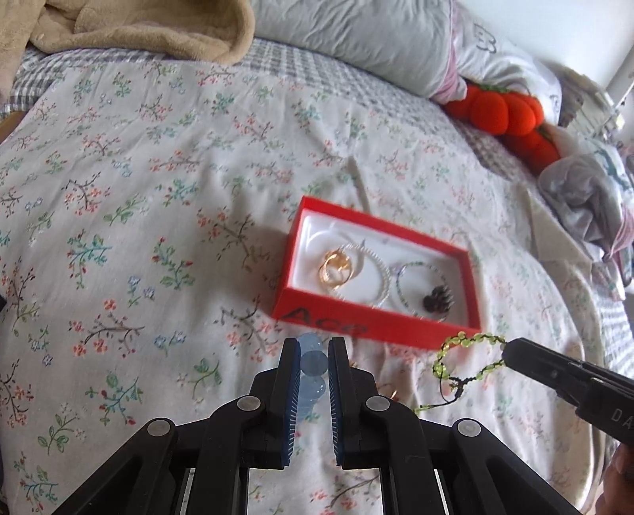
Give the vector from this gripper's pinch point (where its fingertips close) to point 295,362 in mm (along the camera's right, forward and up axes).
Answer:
(-9, -21, -3)

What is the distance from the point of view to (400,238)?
274mm

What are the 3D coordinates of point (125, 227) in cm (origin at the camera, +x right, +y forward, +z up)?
(-17.7, 22.3, 3.6)

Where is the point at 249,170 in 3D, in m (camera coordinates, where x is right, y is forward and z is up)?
(-0.082, 0.327, 0.115)

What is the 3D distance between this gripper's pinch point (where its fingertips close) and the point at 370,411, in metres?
0.06

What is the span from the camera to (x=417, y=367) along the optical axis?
0.826 feet

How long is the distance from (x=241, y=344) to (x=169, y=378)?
6.3 cm

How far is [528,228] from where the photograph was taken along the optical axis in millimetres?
505

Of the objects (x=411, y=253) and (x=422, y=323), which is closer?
(x=422, y=323)

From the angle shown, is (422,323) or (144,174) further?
(144,174)

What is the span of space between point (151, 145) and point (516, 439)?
566mm

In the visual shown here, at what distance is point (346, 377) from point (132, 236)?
227mm

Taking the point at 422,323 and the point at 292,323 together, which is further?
the point at 292,323

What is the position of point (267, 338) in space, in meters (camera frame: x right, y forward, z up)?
(-0.041, 0.227, -0.058)

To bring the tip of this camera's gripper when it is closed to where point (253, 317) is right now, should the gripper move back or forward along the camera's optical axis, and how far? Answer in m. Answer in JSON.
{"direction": "forward", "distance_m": 0.098}

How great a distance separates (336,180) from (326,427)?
0.29 metres

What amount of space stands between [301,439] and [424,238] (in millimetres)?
211

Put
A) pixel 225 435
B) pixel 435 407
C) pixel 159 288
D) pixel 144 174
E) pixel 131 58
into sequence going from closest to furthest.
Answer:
pixel 225 435 < pixel 159 288 < pixel 435 407 < pixel 144 174 < pixel 131 58

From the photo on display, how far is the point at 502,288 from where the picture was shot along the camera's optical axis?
0.37 meters

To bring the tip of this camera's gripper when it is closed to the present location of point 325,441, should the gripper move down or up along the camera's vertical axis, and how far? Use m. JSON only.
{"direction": "down", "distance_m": 0.100}

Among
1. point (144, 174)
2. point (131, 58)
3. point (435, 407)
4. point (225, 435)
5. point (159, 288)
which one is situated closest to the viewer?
point (225, 435)

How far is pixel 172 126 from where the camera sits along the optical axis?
0.34 m

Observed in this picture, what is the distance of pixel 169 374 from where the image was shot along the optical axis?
0.592ft

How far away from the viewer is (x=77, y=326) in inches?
6.45

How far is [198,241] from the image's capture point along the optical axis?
0.25m

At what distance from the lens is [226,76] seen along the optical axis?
0.36 m

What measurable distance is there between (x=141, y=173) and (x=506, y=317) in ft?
1.60
